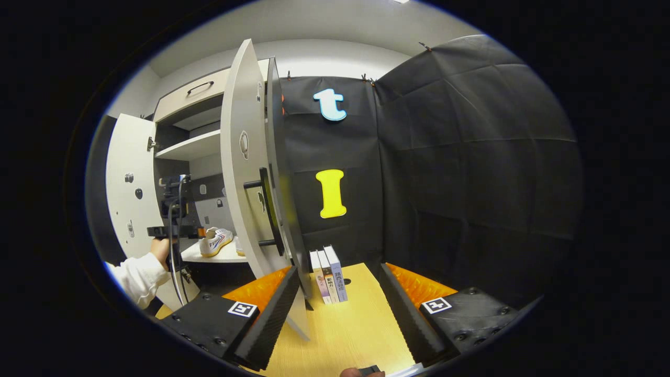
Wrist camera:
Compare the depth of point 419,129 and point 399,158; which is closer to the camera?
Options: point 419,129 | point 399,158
point 419,129
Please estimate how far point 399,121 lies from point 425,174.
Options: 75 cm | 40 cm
40 cm
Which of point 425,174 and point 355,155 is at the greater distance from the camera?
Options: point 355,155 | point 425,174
point 355,155
